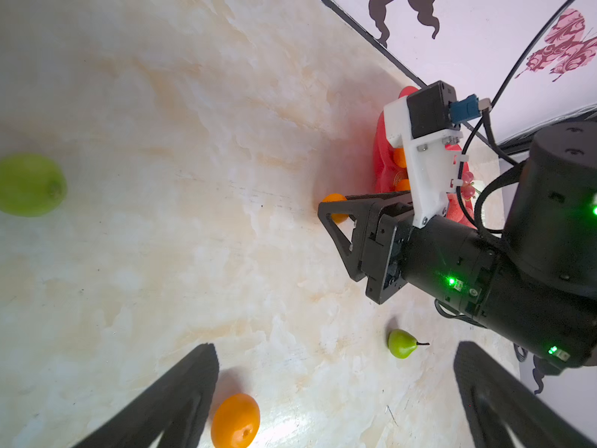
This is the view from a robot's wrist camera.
1. Benchmarked against the green pear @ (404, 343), is the orange @ (236, 420) farther or closer from the viewer's standpoint?
Closer
2. Which way — left or right — should the gripper slide to line up with the green pear?
Right
3. Which direction, right or left, gets the green pear over to the orange @ (236, 420)?
Left
